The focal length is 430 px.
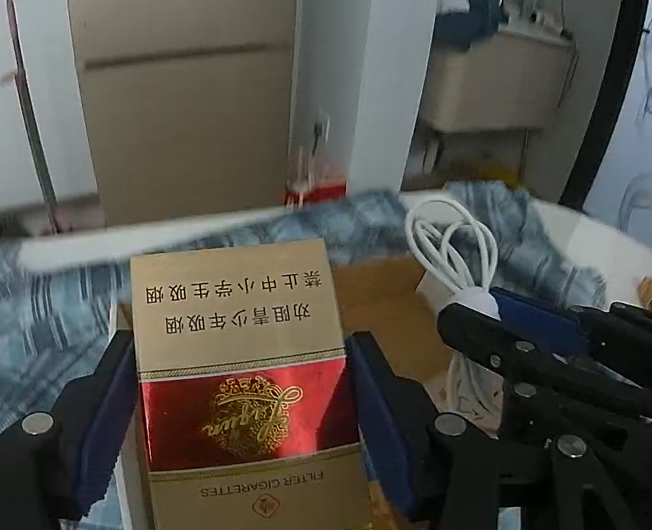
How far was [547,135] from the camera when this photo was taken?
1.907m

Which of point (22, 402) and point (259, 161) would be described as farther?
point (259, 161)

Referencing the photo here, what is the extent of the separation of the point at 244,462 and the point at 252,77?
39.64 inches

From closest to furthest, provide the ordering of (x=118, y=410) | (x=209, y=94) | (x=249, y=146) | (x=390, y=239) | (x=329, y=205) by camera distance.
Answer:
1. (x=118, y=410)
2. (x=390, y=239)
3. (x=329, y=205)
4. (x=209, y=94)
5. (x=249, y=146)

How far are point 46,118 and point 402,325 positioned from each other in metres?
1.435

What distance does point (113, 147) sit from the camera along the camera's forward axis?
924 millimetres

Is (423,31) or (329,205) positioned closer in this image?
(329,205)

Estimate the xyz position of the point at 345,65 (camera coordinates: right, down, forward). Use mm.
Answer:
(77, -615, 1252)

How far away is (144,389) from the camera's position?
0.100 meters

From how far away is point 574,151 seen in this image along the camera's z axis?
5.888 feet

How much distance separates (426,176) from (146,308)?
6.655ft

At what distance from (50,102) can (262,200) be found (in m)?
0.820

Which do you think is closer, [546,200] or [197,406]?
[197,406]

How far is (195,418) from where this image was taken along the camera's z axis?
0.100 m

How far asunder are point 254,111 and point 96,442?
1050 mm

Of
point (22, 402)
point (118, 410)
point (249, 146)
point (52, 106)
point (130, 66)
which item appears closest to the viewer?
point (118, 410)

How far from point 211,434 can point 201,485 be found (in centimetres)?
1.4

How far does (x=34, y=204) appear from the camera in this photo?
4.539 ft

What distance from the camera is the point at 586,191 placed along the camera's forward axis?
1814mm

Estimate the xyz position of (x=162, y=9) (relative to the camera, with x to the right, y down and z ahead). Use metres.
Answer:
(-0.330, -0.546, 0.759)

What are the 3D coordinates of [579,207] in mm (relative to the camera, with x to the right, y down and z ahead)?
(1277, -247, 1883)

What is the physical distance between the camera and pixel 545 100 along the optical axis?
5.097 ft

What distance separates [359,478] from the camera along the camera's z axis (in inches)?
4.14
